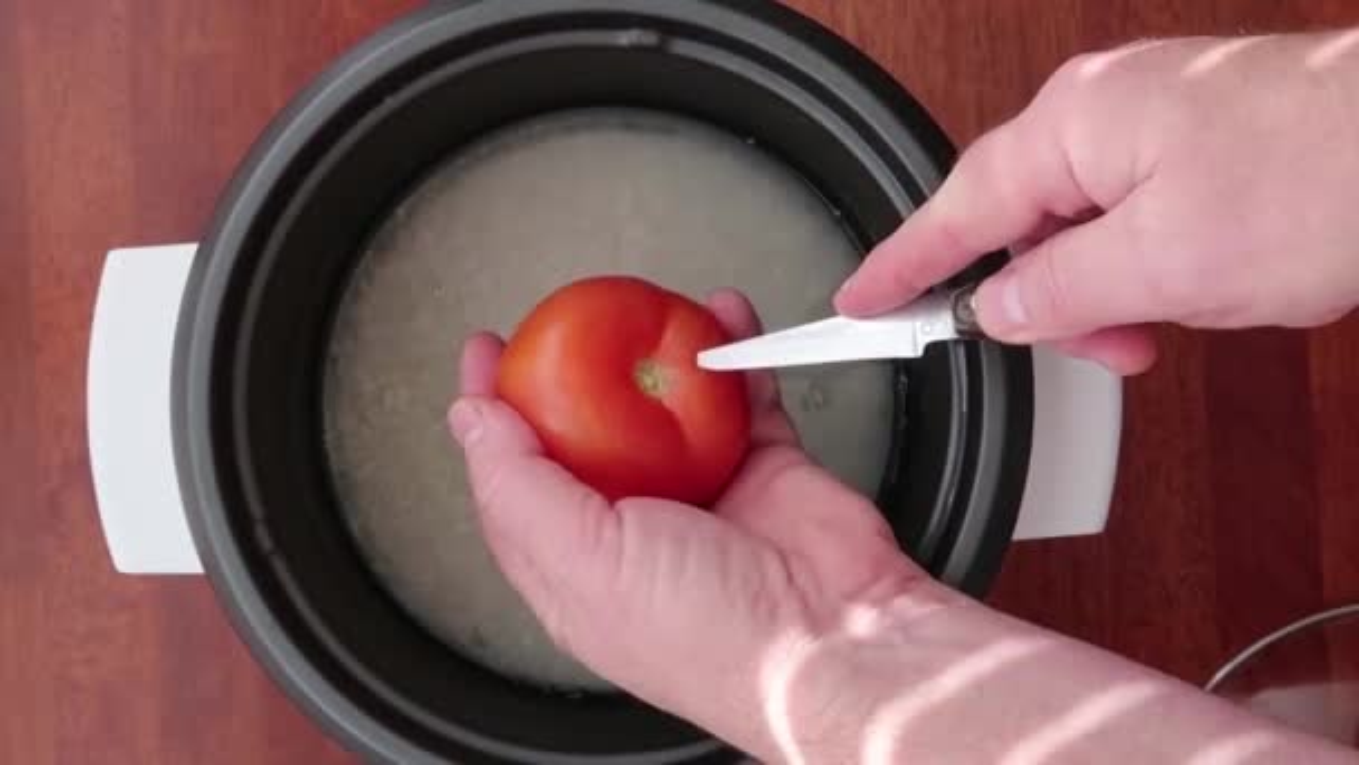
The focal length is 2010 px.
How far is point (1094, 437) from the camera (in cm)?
65.2
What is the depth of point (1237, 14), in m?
0.779
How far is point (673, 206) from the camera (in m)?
0.739
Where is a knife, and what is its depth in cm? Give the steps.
Location: (857, 336)
Endpoints: (698, 363), (975, 314)
Span in pixels = √((975 − 698)² + (363 − 314)²) = 281 px
Actual span ≈ 8.5 cm
Distance = focal length × actual span / span in pixels = 2010 × 8.5 / 281 = 60.8 cm
